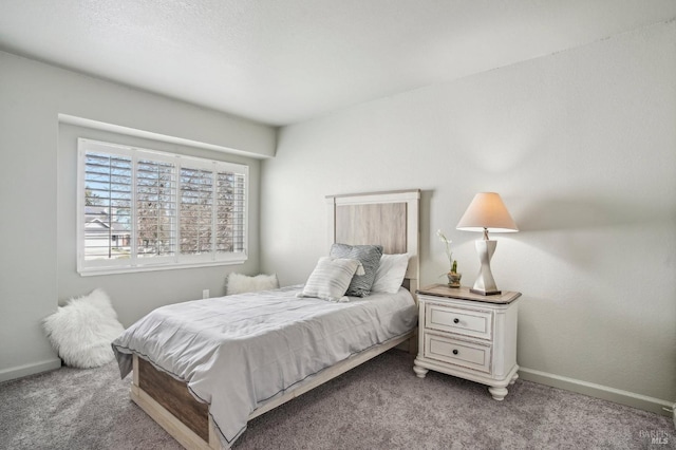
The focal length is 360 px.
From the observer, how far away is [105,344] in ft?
10.4

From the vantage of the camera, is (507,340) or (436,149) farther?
(436,149)

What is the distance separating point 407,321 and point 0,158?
11.4ft

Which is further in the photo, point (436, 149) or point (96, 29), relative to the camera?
point (436, 149)

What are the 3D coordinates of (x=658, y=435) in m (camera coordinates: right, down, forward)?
(1.84, 1.21, 2.09)

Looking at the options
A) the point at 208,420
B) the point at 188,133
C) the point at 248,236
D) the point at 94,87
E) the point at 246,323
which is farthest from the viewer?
the point at 248,236

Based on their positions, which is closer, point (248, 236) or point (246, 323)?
point (246, 323)

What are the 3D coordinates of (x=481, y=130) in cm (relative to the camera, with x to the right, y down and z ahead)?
(123, -81, 312)

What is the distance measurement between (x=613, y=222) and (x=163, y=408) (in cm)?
318

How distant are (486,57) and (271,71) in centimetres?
174

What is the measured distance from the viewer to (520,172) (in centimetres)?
292

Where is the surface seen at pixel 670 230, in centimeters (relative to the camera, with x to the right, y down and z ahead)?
(214, 4, 235)

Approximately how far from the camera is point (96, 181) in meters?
3.54

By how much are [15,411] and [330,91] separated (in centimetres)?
341

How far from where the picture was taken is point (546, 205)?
280cm

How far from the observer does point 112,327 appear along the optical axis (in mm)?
3385

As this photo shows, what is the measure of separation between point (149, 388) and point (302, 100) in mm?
2891

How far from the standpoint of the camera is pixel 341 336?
8.25ft

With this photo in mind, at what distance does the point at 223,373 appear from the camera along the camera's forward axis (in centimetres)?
180

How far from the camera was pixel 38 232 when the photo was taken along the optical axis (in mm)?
2979

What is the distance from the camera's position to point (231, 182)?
15.7 ft

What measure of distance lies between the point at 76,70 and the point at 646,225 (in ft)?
14.9

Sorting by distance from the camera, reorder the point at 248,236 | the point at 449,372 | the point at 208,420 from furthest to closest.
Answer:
1. the point at 248,236
2. the point at 449,372
3. the point at 208,420
